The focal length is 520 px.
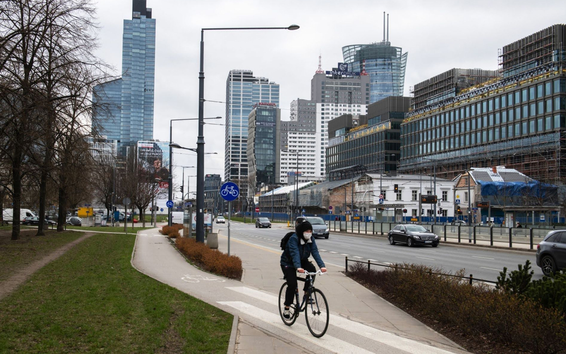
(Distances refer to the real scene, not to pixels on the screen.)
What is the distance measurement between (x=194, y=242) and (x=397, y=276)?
1239cm

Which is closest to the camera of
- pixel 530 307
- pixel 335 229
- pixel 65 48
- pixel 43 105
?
pixel 530 307

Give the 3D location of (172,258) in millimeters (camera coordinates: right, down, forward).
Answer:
(-4260, 3146, 19859)

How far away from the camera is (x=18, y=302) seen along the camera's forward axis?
30.2 feet

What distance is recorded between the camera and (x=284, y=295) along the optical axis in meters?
8.92

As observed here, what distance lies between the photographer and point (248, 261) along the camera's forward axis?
19859 mm

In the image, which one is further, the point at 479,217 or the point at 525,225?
the point at 479,217

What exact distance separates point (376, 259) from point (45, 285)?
1446 cm

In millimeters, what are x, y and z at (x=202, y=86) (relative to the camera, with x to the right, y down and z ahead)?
(-3410, -3800, 21766)

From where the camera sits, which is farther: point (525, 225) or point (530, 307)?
point (525, 225)

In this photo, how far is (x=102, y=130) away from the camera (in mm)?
27625

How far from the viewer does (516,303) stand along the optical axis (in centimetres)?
725

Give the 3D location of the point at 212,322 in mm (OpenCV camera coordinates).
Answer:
(-1118, 2292, 8156)

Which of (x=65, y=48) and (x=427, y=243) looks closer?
(x=65, y=48)

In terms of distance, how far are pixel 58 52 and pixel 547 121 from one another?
72.7 meters

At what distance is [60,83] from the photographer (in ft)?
75.1

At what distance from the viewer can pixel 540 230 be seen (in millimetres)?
29719

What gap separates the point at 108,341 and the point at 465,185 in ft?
260

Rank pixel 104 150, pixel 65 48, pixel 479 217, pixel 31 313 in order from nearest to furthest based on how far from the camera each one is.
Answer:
pixel 31 313, pixel 65 48, pixel 104 150, pixel 479 217

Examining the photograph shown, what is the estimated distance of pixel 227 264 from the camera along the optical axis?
14.4 metres

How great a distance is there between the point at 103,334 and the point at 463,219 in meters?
76.6

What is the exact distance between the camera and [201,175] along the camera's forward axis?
835 inches

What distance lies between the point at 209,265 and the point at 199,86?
9184mm
